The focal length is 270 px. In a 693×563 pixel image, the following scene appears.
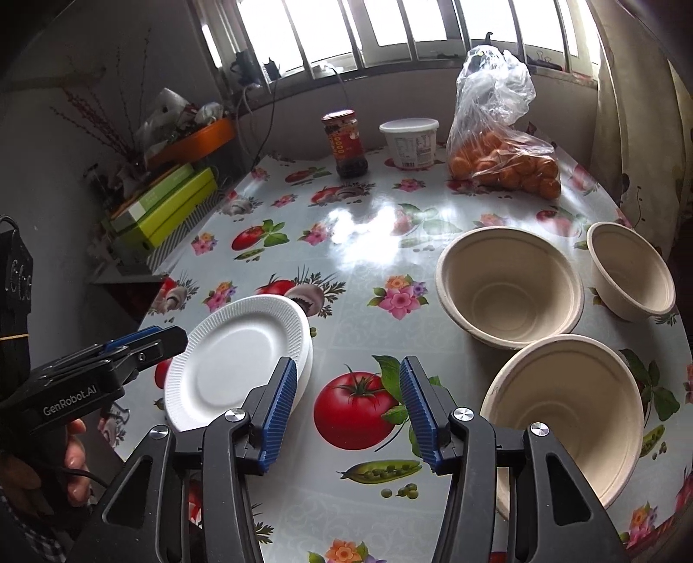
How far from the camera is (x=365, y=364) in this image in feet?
0.734

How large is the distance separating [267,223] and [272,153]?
336 millimetres

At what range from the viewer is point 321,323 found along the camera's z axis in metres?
0.267

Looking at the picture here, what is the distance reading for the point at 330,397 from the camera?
0.689 feet

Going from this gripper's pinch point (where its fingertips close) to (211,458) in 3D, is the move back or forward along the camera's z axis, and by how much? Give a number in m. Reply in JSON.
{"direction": "back", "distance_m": 0.074}

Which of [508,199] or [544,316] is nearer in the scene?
[544,316]

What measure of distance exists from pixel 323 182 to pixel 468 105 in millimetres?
329

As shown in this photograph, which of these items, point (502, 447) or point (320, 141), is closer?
point (502, 447)

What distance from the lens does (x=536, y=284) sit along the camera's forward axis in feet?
0.673

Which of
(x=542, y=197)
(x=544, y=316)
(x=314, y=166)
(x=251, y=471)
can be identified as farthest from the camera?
(x=314, y=166)

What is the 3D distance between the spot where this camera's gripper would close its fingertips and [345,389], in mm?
93

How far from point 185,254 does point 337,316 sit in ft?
1.136

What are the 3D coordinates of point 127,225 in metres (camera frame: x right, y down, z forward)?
(-0.531, -0.167, 0.469)

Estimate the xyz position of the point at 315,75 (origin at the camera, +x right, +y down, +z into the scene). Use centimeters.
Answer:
(-8.3, -58.8, 53.4)

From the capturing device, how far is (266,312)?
0.275m

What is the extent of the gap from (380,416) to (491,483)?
15.1cm

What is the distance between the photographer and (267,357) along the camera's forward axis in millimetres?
241

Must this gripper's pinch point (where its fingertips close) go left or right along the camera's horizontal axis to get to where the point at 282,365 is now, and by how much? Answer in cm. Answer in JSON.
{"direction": "left", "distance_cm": 2.9}

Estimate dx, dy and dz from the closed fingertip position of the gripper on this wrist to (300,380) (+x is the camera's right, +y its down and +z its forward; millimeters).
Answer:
(-36, 31, 70)

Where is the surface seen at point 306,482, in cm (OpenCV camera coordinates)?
(-3.0, 14.2, 16.4)

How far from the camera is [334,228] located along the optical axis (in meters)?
0.381

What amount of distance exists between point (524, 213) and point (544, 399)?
0.270 m

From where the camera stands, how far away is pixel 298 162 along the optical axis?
67.0 cm

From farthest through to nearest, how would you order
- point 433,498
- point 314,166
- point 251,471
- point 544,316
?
point 314,166
point 544,316
point 433,498
point 251,471

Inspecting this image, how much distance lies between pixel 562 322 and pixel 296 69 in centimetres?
81.1

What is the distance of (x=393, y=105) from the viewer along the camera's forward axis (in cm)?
54.1
